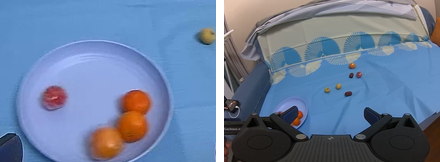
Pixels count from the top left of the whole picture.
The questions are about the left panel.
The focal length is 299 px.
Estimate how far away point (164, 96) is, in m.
0.391
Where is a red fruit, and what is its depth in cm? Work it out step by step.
Location: (54, 98)
Endpoints: (41, 101), (66, 93)
Size in pixels = √((66 - 41)² + (101 - 93)²) = 26 px
Physical size ≈ 3.5 cm
Depth = focal length · physical size / size in pixels = 299 · 3.5 / 26 = 40.2 cm
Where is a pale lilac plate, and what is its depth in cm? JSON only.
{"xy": [90, 61], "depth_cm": 43.5}
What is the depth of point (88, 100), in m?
0.397
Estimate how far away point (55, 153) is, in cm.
34.3
